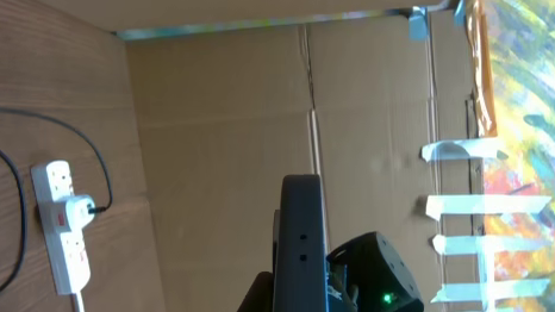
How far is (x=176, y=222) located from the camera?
1.010 m

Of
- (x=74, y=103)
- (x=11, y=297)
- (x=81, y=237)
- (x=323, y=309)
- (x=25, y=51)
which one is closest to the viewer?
(x=323, y=309)

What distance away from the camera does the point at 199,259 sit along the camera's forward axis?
1020 mm

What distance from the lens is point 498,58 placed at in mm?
912

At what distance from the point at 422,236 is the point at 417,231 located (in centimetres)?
1.9

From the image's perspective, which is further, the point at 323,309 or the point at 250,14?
the point at 250,14

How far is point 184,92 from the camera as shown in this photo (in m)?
0.968

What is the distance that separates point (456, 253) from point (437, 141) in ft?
1.001

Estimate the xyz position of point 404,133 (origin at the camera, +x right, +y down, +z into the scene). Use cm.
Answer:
(31.7, -5.5, 94.6)

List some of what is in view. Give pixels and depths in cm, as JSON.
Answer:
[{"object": "socket", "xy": [63, 239], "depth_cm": 61.0}]

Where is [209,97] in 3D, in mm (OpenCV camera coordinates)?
(-166, -145, 965)

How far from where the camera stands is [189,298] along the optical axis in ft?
3.397

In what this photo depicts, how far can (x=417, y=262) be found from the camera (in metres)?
0.993

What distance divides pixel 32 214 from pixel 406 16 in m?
0.853

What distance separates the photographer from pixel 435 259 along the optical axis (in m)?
0.991

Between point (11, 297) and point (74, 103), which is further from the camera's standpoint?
point (74, 103)

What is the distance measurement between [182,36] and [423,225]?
767mm

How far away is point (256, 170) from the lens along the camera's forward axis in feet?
3.216
